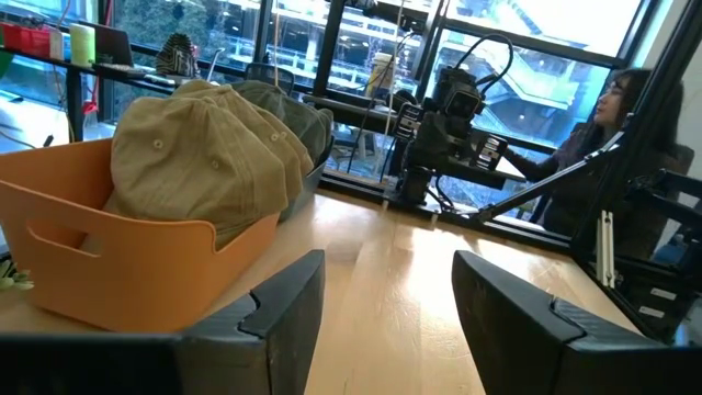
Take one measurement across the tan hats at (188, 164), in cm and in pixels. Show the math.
Physical size ≈ 16.3 cm
Opposite edges: (113, 139), (285, 196)
Apparent size = √((285 − 113)² + (196 − 139)²) = 181 px
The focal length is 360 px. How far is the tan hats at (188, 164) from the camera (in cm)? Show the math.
Depth = focal length × physical size ÷ apparent size = 360 × 16.3 ÷ 181 = 32.4 cm
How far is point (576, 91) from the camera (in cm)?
292.7
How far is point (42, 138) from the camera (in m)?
2.817
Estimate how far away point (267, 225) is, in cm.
42.8
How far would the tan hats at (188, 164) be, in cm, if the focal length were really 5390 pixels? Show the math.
Depth = focal length × physical size ÷ apparent size = 5390 × 16.3 ÷ 181 = 485.4 cm
